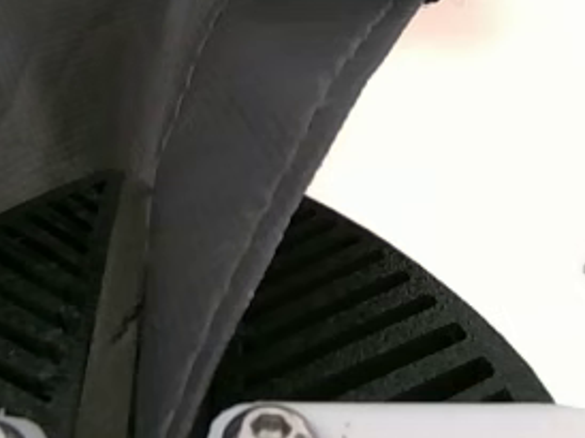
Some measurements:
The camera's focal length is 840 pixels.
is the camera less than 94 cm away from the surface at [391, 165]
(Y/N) Y
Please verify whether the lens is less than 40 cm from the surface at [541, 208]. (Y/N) N
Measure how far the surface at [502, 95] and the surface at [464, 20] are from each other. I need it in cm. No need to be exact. My estimate is 5 cm.
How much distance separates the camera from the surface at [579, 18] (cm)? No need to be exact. Somewhere near 52 cm.
